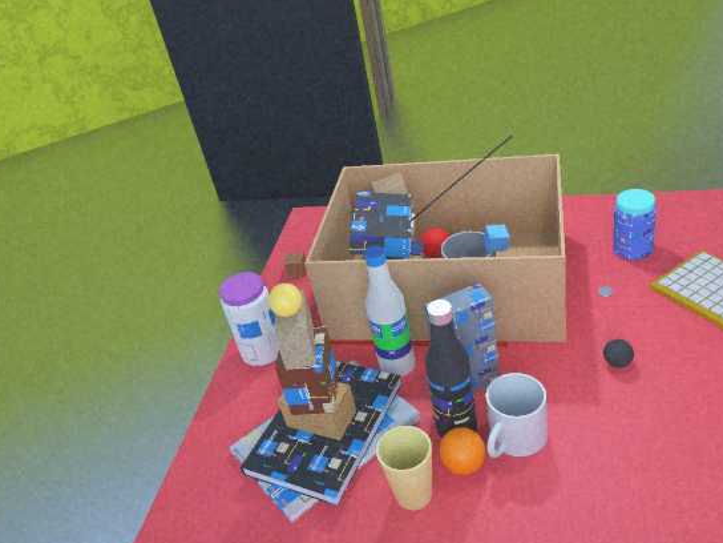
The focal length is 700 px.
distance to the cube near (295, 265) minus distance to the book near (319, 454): 37.1 centimetres
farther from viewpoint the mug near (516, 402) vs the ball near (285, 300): The mug
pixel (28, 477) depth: 212.8 centimetres
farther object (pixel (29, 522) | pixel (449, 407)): Pixel (29, 522)
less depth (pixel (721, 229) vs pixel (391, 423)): Pixel (391, 423)
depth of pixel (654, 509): 88.9 centimetres
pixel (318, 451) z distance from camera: 100.5 centimetres
